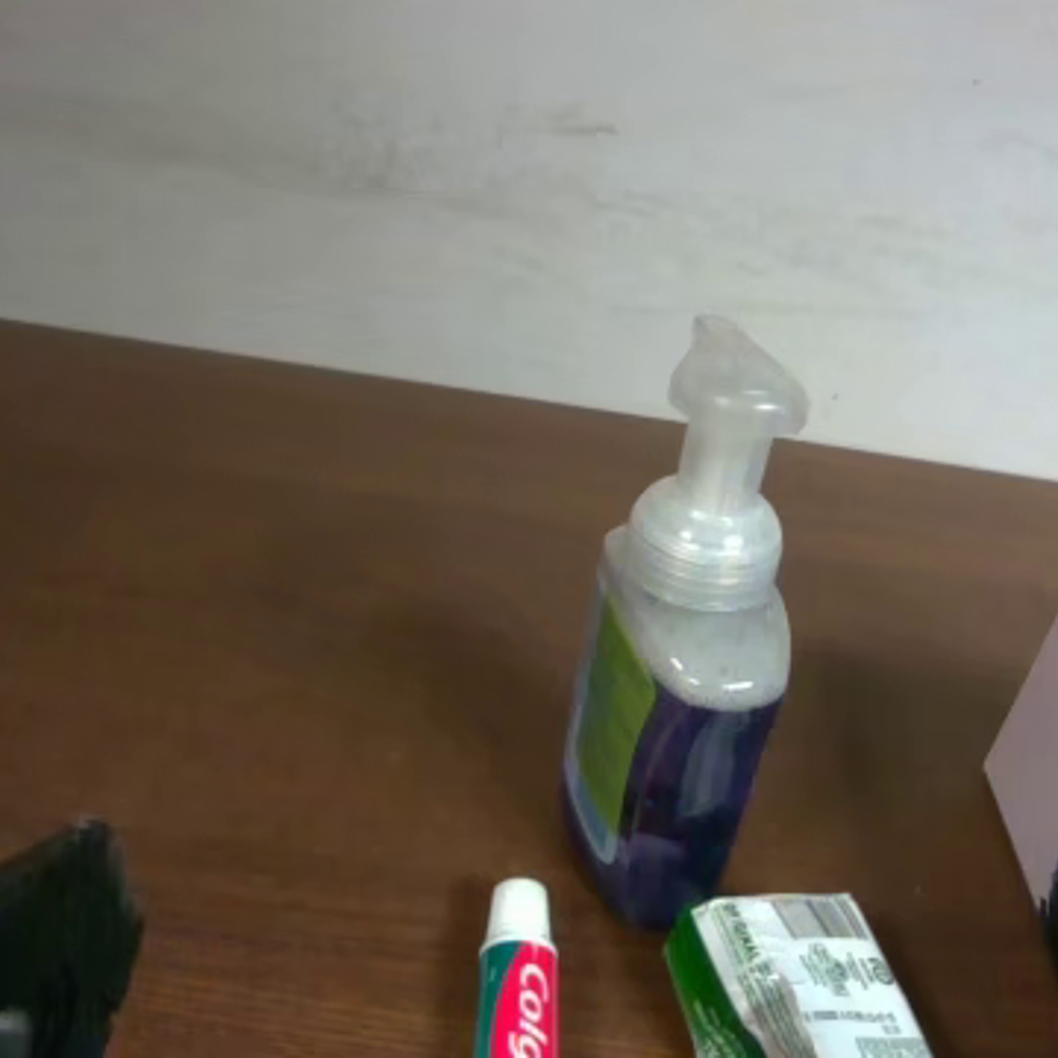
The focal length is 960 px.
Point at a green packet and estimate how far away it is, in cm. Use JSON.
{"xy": [789, 988], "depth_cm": 23.8}
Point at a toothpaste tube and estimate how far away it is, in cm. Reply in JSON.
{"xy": [515, 953], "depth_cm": 25.0}
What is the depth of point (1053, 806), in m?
0.315
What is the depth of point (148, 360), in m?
0.597
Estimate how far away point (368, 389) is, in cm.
60.6
